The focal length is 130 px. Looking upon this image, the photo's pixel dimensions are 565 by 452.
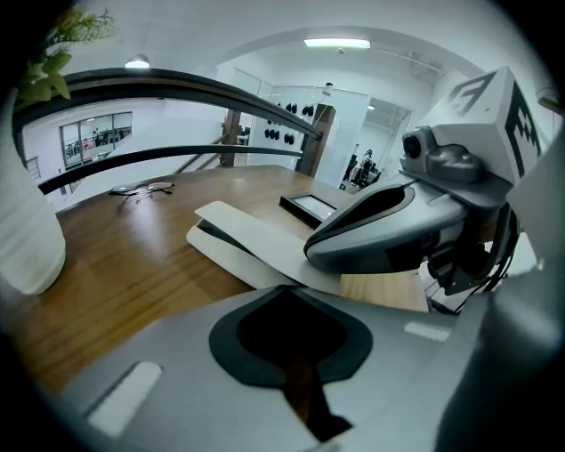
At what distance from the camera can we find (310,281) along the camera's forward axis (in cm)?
11.0

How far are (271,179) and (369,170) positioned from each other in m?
4.25

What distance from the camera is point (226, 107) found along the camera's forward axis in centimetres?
35.1

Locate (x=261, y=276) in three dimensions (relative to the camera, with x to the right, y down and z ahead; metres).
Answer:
(-0.021, 0.050, 0.127)

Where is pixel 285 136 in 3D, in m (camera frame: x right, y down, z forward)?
(0.064, -2.317, 3.079)

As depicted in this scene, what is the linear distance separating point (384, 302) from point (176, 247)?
25.2 centimetres

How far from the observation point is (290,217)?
24.1 centimetres

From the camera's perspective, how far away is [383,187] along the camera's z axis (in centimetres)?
8.6

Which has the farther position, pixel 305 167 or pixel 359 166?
pixel 359 166

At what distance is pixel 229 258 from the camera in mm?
123

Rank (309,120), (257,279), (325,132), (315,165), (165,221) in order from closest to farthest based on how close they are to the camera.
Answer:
(257,279)
(165,221)
(325,132)
(315,165)
(309,120)

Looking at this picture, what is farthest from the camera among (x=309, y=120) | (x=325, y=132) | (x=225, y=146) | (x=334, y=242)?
(x=309, y=120)

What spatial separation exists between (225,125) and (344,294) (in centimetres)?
236.8

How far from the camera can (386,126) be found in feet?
8.26

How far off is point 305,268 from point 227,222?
90 mm

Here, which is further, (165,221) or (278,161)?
(278,161)

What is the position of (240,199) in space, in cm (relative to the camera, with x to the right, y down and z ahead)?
(-8.2, -5.1, 25.3)

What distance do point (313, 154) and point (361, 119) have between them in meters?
2.19

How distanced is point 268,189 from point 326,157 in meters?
3.01

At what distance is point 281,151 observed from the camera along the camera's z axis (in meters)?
0.74

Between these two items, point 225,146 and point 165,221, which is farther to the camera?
point 225,146

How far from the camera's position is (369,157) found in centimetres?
313.8

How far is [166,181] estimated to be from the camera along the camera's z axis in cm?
24.3
